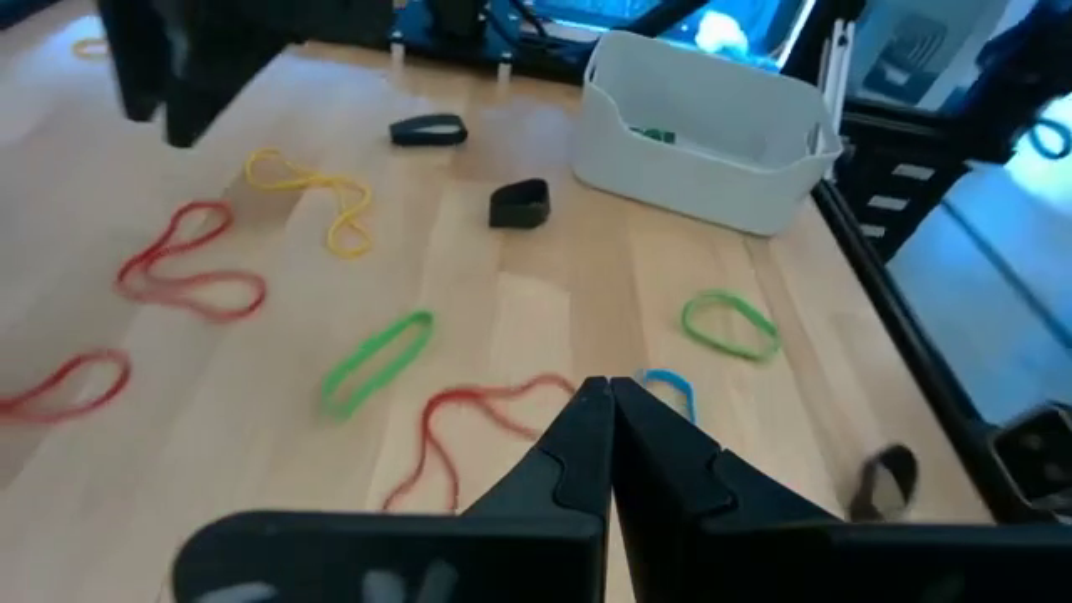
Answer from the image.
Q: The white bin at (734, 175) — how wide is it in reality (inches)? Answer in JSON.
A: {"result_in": 7.1}
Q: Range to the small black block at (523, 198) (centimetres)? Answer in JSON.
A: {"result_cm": 38.1}
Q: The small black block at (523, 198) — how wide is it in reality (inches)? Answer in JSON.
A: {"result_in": 1.6}
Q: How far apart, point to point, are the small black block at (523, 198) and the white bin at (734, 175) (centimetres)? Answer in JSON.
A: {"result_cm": 15.7}
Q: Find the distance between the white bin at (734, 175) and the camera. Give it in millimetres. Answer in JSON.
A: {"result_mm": 398}
